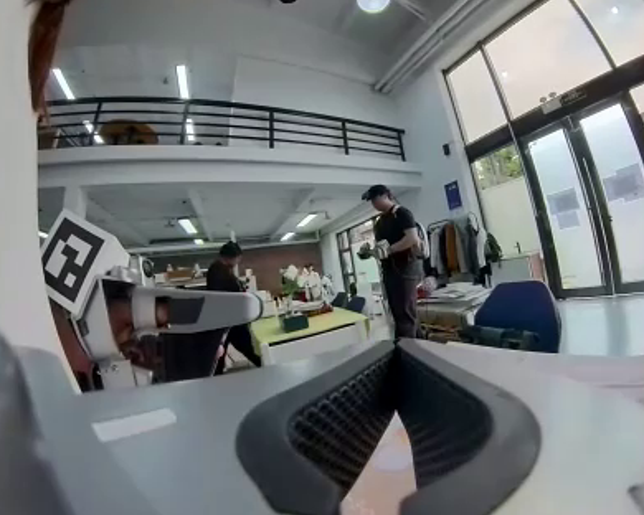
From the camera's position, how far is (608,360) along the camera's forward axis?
0.282m

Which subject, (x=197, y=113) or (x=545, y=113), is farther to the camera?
(x=197, y=113)

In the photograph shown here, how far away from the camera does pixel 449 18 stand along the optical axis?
2.520 metres

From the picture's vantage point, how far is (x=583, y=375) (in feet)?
0.973

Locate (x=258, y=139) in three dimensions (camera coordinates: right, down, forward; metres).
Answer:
(-1.023, -1.716, 3.592)

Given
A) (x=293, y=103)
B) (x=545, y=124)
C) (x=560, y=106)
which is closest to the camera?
(x=560, y=106)

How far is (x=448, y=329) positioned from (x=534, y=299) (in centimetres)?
201.1

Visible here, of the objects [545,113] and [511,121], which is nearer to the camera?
[545,113]

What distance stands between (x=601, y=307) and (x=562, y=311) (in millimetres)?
499

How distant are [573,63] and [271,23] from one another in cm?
531.0

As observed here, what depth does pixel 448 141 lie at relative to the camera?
3.494m

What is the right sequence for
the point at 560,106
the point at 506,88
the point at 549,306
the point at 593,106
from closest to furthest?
the point at 549,306 < the point at 593,106 < the point at 560,106 < the point at 506,88

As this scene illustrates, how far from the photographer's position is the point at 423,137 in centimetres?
400.1

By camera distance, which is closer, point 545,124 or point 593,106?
point 593,106

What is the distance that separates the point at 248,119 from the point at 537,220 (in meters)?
4.573

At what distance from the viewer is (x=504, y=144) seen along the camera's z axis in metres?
2.780

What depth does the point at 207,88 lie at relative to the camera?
15.528 feet

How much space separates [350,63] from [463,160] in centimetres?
317.5

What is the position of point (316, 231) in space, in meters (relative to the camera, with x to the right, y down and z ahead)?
(-0.189, -0.768, 7.700)

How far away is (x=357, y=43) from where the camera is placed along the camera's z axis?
429.2cm

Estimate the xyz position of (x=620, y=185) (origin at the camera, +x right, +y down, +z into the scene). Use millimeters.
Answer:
(3314, -718, 1437)

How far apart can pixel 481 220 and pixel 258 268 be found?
6.318m

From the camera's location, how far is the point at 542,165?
2.343 metres
